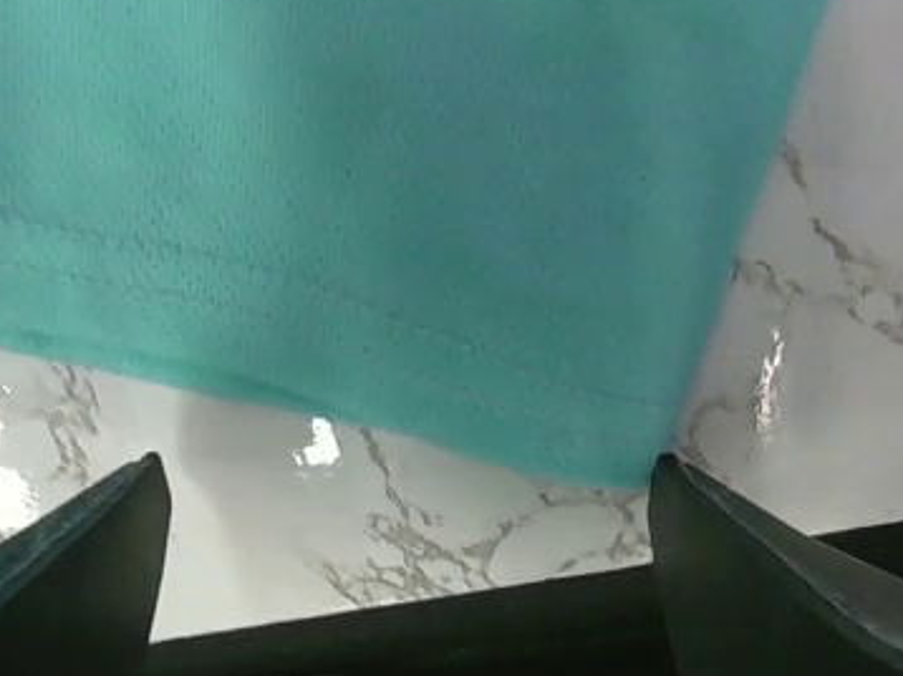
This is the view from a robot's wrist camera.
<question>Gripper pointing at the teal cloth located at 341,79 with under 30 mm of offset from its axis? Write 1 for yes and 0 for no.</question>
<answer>0</answer>
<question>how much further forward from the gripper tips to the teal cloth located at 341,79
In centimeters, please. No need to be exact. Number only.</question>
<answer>3</answer>
